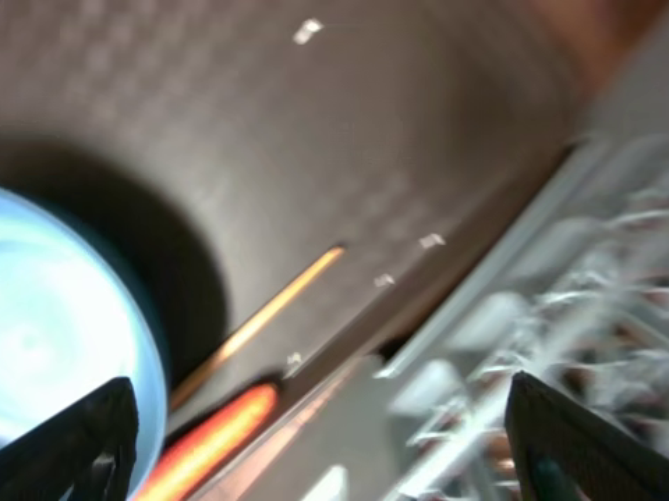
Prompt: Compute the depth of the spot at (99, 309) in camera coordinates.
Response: 25.4 centimeters

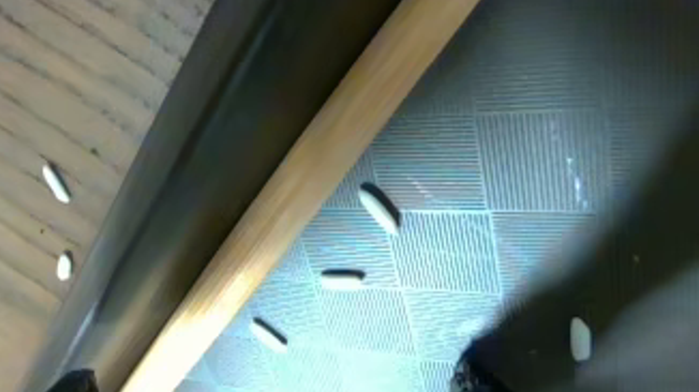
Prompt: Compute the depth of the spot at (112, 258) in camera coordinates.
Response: 10.9 centimeters

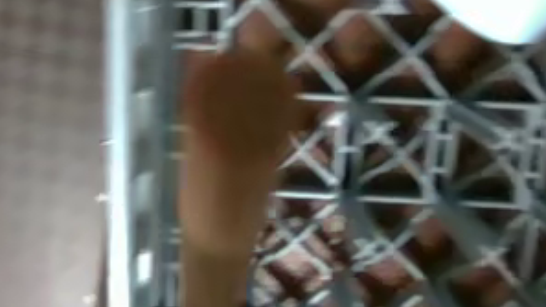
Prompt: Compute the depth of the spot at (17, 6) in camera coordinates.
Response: 32.2 centimeters

